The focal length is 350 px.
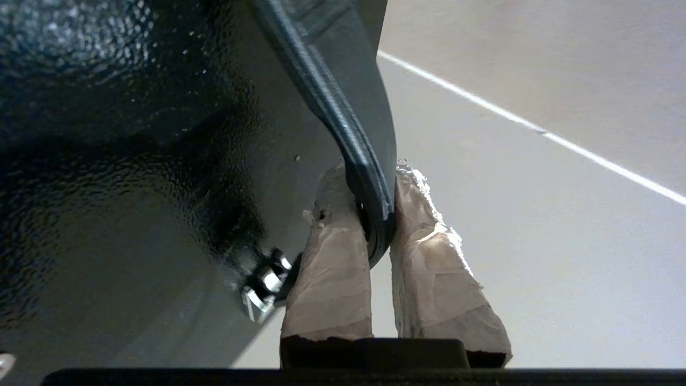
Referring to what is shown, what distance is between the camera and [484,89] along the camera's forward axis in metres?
0.385

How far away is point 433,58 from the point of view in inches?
14.74
